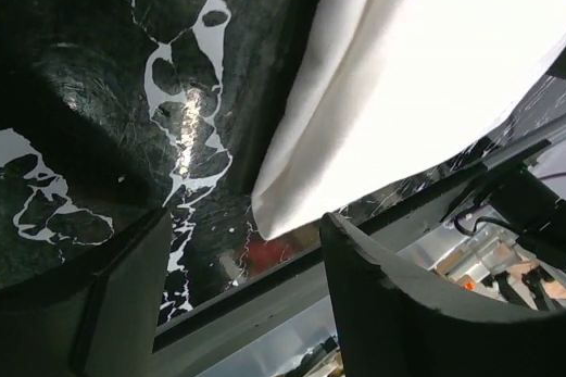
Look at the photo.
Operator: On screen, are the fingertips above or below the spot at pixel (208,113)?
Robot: below
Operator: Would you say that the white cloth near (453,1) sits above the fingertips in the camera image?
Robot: yes
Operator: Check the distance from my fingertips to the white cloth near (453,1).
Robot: 99 mm
